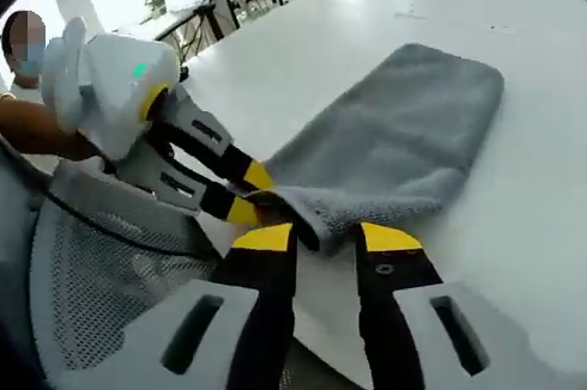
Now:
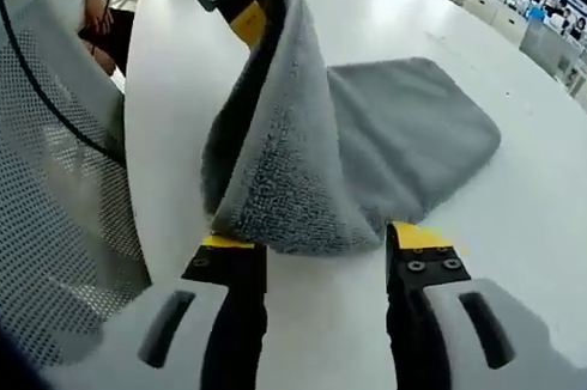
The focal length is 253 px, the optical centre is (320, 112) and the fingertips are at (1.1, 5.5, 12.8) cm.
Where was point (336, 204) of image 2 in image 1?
[393, 202]
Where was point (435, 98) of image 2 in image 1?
[432, 74]
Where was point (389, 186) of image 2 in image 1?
[426, 170]
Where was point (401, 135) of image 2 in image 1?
[418, 124]
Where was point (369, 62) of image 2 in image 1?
[364, 78]
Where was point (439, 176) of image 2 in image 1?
[462, 141]
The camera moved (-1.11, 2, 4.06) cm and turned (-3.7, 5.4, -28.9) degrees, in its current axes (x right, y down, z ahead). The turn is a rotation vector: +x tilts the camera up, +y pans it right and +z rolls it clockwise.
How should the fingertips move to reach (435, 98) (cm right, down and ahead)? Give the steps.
Match in image 1: (432, 74)
Lens distortion: small
Corrected for the turn = (432, 74) rotated by (3.7, -5.4, 28.9) degrees = (414, 111)
Parallax in x = 414 - 435 = -21 px
Pixels from centre = 414 - 320 = 94 px
Depth = (focal length × move right - pixels from centre × move ahead) / parallax = (253 × (-1.11) - 94 × 4.06) / (-21) = (-280.83 - 381.64) / (-21) = -662.47 / (-21) = 31.5 cm
Right of the camera ≈ 15.5 cm
Down from the camera ≈ -1.8 cm
From the fingertips = (right, down, depth) - fingertips = (15.5, -1.8, 31.5) - (1.1, 5.5, 12.8) = (14.4, -7.3, 18.7) cm
Between the fingers? no
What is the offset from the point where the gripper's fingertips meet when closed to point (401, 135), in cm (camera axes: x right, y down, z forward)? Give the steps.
Match in image 1: (418, 124)
Lens distortion: small
Corrected for the turn = (418, 124) rotated by (3.7, -5.4, 28.9) degrees = (379, 147)
Parallax in x = 379 - 401 = -22 px
Pixels from centre = 379 - 320 = 59 px
Depth = (focal length × move right - pixels from centre × move ahead) / parallax = (253 × (-1.11) - 59 × 4.06) / (-22) = (-280.83 - 239.54) / (-22) = -520.37 / (-22) = 23.7 cm
Right of the camera ≈ 8.0 cm
Down from the camera ≈ 2.3 cm
From the fingertips = (right, down, depth) - fingertips = (8.0, 2.3, 23.7) - (1.1, 5.5, 12.8) = (6.9, -3.2, 10.9) cm
Between the fingers? no
